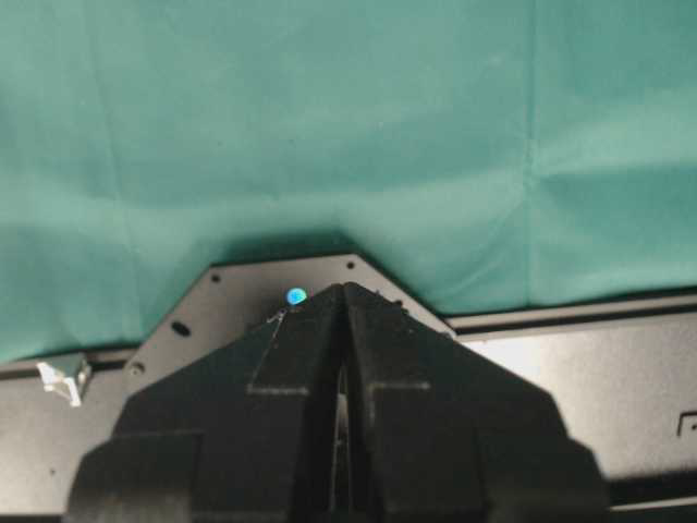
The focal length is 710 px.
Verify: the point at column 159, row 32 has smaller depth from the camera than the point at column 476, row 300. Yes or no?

yes

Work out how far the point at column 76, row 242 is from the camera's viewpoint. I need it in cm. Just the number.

20.7

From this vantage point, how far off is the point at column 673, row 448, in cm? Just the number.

24.2

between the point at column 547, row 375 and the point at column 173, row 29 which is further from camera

point at column 547, row 375

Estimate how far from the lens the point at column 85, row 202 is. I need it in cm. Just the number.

20.2

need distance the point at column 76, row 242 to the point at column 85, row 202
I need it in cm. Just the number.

1.3

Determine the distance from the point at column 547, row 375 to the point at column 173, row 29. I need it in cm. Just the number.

15.1

